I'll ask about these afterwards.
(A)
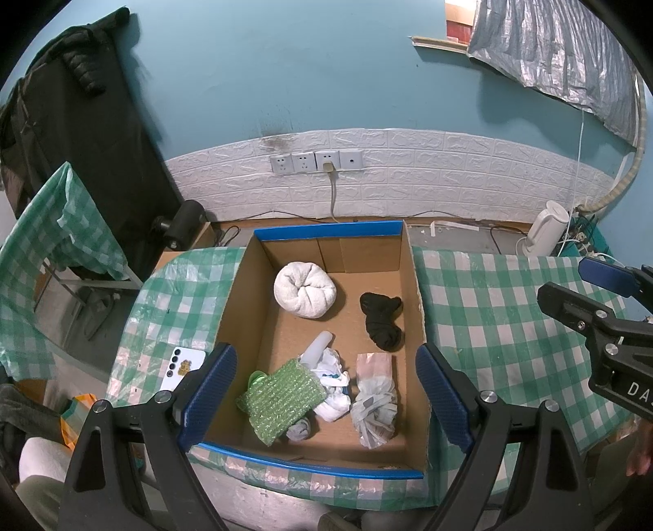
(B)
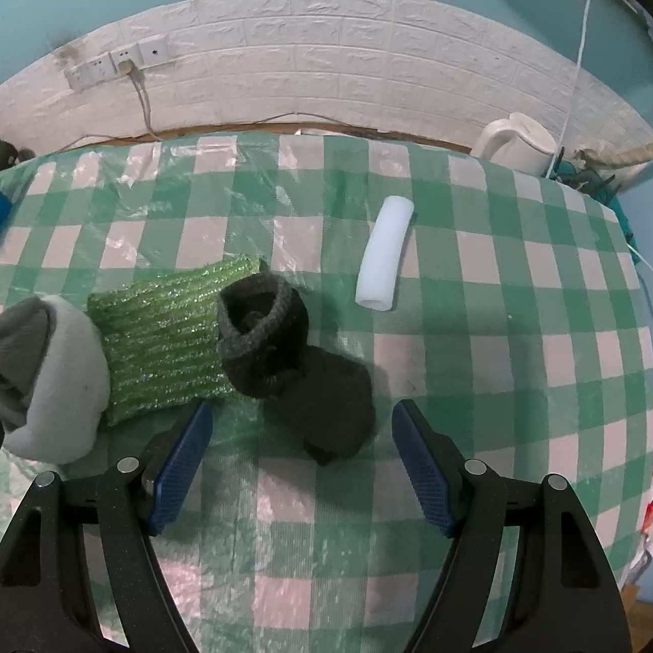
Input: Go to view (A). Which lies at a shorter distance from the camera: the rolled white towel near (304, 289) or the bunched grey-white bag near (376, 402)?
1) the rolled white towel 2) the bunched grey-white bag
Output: 2
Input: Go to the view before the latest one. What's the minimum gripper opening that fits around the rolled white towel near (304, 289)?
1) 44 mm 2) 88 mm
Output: 2
